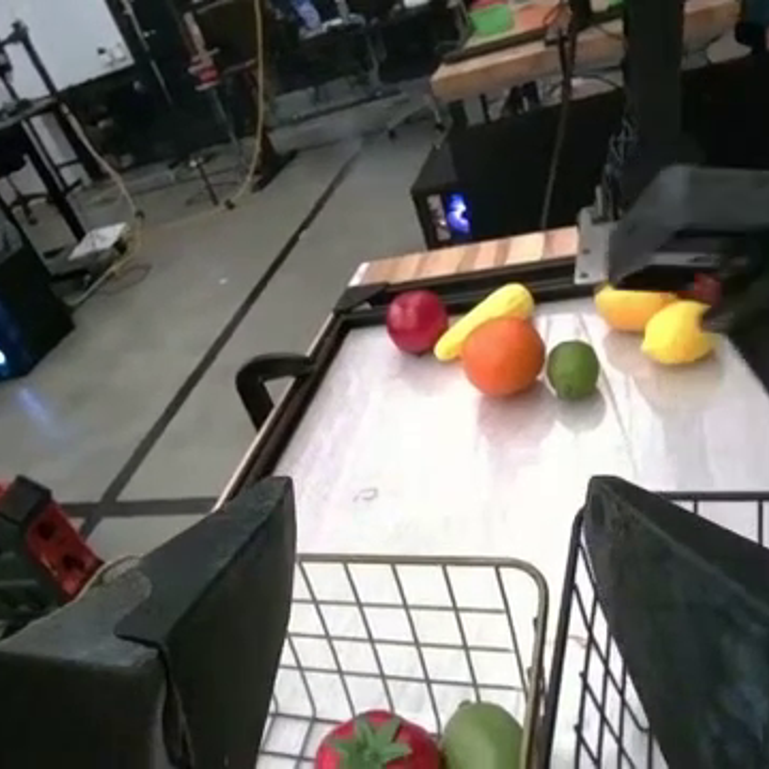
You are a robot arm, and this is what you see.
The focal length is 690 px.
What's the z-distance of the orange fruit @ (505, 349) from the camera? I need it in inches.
Approximately 24.4 inches.
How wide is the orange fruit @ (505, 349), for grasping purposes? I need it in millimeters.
Approximately 74 millimeters.
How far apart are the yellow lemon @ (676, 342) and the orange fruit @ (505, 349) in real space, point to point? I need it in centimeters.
Approximately 14.6 centimeters.
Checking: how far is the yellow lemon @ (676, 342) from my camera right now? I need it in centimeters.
Approximately 59.5 centimeters.
